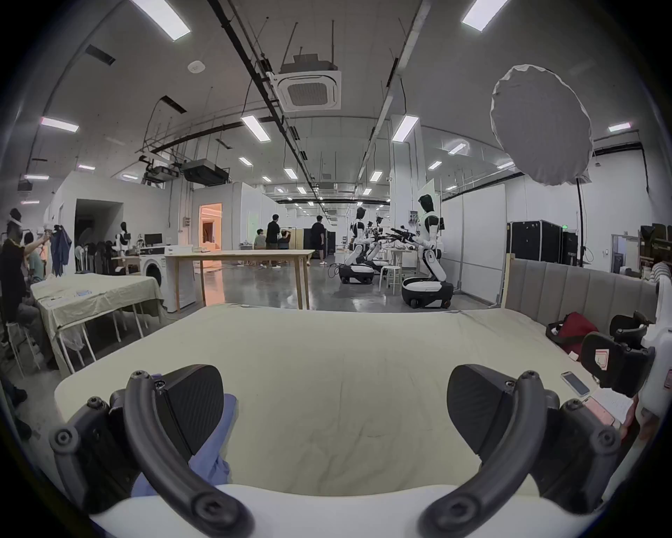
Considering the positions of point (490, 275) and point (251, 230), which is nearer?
point (490, 275)

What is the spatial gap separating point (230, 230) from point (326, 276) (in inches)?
161.21

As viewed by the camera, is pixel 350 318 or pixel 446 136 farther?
pixel 446 136

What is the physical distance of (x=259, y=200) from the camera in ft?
23.426

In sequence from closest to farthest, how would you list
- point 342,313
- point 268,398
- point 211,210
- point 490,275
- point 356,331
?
point 268,398
point 356,331
point 342,313
point 490,275
point 211,210

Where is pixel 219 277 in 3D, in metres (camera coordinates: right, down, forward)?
(-3.016, 0.190, 4.566)

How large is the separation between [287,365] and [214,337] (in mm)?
391

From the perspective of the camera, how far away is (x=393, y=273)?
349.7 cm

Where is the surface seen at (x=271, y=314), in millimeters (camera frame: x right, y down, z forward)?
(-357, 246, 1039)

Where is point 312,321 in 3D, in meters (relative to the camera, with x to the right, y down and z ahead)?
(-0.122, 0.259, 0.983)

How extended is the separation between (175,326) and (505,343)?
5.090 ft

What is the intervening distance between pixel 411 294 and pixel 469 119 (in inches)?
225.77

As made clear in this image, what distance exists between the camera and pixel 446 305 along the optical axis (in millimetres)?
2422

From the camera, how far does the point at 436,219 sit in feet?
7.550

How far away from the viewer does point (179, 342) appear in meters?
0.631

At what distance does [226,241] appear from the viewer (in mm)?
6344

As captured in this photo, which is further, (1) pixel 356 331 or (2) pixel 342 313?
(2) pixel 342 313

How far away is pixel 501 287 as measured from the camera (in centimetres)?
217.9

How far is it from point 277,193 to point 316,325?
7780 mm

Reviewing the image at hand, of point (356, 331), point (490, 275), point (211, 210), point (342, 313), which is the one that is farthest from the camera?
point (211, 210)

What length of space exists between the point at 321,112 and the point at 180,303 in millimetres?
5952

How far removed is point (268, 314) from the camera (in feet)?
3.446

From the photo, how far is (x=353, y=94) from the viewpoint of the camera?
375.0cm
